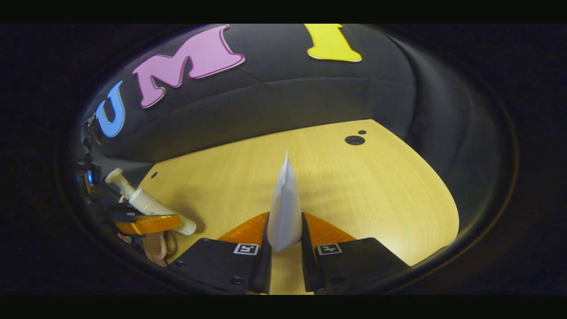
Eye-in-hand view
Along the viewing direction, how far away is the spot at pixel 251,198 (cm)? -> 25.1
Along the viewing direction, how far away is the spot at pixel 390,147 (cm)? -> 26.6
Along the viewing direction, how far away is the spot at pixel 309,247 (cm)? -> 7.8
Along the viewing direction, how far away is the spot at pixel 252,208 (cm)? -> 23.2
Along the viewing direction, how far away is the spot at pixel 312,157 (cm)? -> 29.9
Along the viewing direction, how far away is the spot at pixel 322,131 (cm)? -> 37.8
